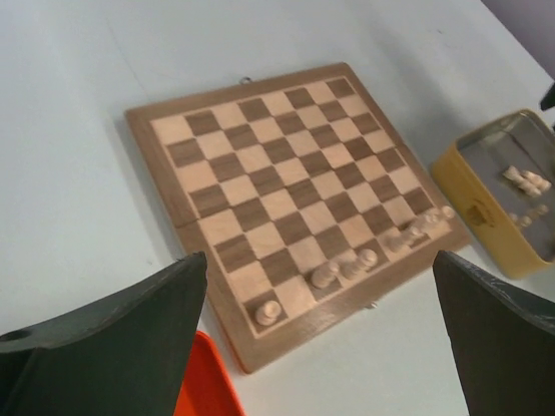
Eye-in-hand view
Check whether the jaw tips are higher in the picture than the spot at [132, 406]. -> yes
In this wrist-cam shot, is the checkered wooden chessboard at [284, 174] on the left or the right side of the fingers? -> left
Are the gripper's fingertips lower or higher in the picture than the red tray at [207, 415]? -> higher
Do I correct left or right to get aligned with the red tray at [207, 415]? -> left
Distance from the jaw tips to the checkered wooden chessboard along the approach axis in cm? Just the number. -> 20.6
